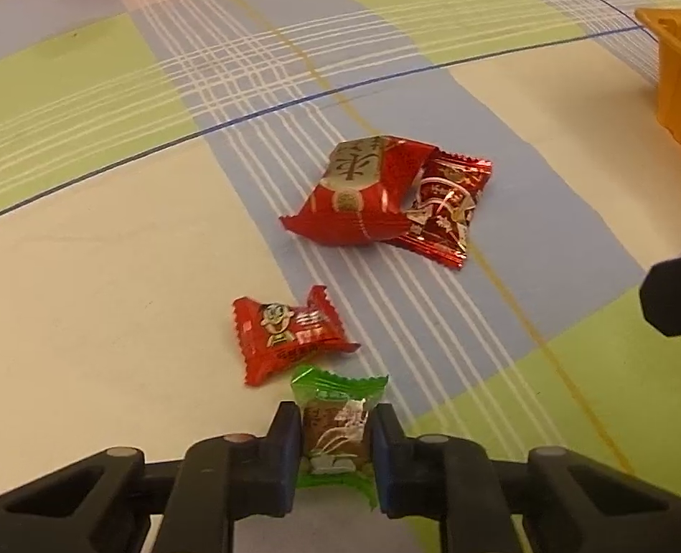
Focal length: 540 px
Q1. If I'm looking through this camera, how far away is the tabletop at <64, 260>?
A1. It's about 21.0 centimeters away.

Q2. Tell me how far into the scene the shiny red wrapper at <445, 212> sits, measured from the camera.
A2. Somewhere near 21.5 centimeters.

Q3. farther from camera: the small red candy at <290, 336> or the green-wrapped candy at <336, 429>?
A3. The small red candy, it's more distant.

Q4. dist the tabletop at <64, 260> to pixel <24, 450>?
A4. Best guess: 8.5 centimeters.

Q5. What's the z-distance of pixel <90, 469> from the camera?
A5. Roughly 8.3 centimeters.

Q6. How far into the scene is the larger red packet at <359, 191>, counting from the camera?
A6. Somewhere near 19.5 centimeters.

